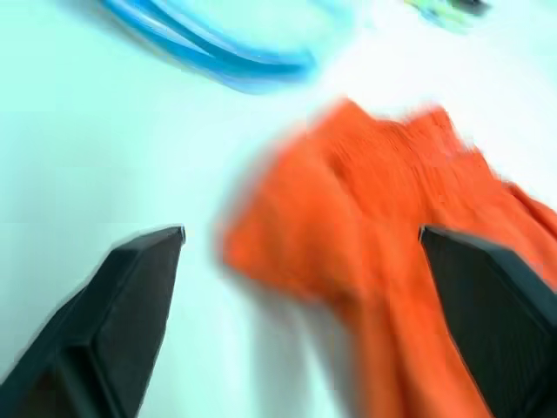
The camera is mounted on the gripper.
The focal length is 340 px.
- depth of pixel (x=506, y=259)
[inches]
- Roughly 2.8 in.
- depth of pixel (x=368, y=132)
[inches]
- Roughly 8.8 in.
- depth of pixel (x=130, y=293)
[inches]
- Roughly 2.6 in.
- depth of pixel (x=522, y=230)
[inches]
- Roughly 9.0 in.
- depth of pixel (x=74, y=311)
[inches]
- Roughly 2.4 in.
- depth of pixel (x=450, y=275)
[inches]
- Roughly 3.4 in.
